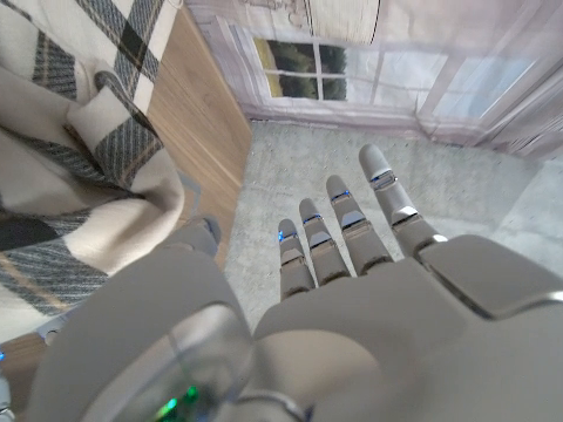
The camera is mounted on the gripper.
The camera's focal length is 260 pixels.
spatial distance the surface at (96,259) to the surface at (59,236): 3.2 cm
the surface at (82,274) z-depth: 21.5 cm
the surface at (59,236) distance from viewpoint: 20.1 cm
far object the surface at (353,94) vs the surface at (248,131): The surface at (248,131)
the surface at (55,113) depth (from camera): 27.0 cm
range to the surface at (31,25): 25.3 cm
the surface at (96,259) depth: 22.5 cm
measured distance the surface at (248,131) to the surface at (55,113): 56.5 cm
